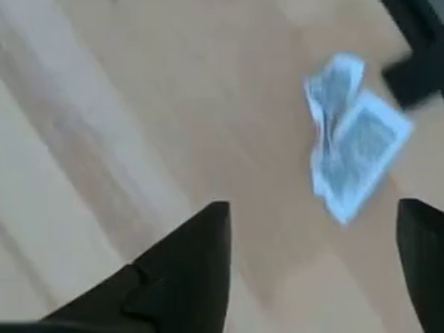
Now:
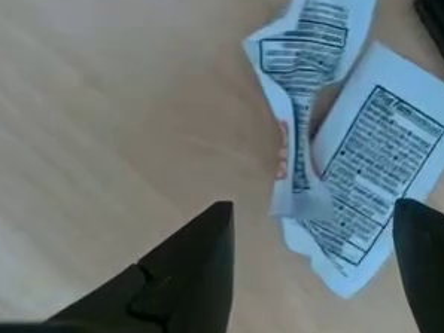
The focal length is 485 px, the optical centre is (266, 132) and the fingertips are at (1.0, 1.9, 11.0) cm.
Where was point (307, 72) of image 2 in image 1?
[331, 99]
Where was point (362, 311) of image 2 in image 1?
[355, 235]
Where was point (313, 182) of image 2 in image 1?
[332, 152]
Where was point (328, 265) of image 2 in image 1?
[334, 200]
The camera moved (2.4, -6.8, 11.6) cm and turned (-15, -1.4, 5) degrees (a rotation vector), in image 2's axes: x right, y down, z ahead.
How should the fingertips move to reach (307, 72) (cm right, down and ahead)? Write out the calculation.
Same point in image 1: (331, 99)
Lens distortion: small
Without the rotation = (331, 99) rotated by (15, 1.4, -5) degrees = (338, -41)
Disparity in y = -41 - 72 = -113 px
Pixels from centre = -41 - 132 = -173 px
Depth = (focal length * move down - pixels from centre * move ahead) / disparity = (485 * (-6.8) - (-173) * 11.6) / (-113) = (-3298 - (-2006.8)) / (-113) = -1291.2 / (-113) = 11.4 cm
Right of the camera = (x - centre x) * depth / focal length = (307 - 266) * 11.4 / 485 = 1.0 cm
Down from the camera = (y - centre y) * depth / focal length = (72 - 132) * 11.4 / 485 = -1.4 cm
Offset = (right, down, depth) - fingertips = (1.0, -1.4, 11.4) - (1.0, 1.9, 11.0) = (0.0, -3.3, 0.4) cm
Between the fingers? no
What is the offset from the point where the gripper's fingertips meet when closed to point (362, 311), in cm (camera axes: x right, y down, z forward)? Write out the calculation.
Same point in image 1: (355, 235)
Lens distortion: small
Without the rotation = (355, 235) rotated by (15, 1.4, -5) degrees = (369, 98)
Disparity in y = 98 - 311 = -213 px
Pixels from centre = 98 - 132 = -34 px
Depth = (focal length * move down - pixels from centre * move ahead) / disparity = (485 * (-6.8) - (-34) * 11.6) / (-213) = (-3298 - (-394.4)) / (-213) = -2903.6 / (-213) = 13.6 cm
Right of the camera = (x - centre x) * depth / focal length = (362 - 266) * 13.6 / 485 = 2.7 cm
Down from the camera = (y - centre y) * depth / focal length = (311 - 132) * 13.6 / 485 = 5.0 cm
Offset = (right, down, depth) - fingertips = (2.7, 5.0, 13.6) - (1.0, 1.9, 11.0) = (1.7, 3.1, 2.6) cm
Between the fingers? no
